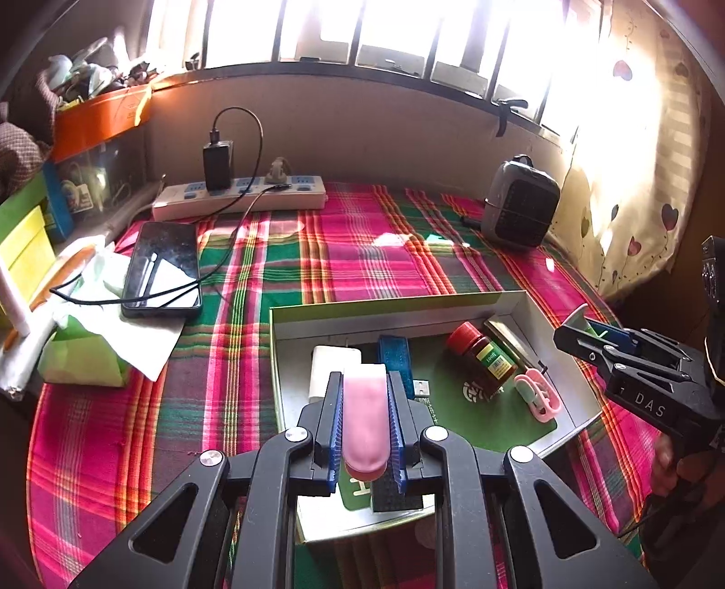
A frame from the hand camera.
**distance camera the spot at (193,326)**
20.1 centimetres

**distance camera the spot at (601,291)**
46.3 centimetres

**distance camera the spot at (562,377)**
20.4 centimetres

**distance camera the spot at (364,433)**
9.2 centimetres

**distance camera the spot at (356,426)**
9.4 centimetres

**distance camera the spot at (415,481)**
6.3 centimetres

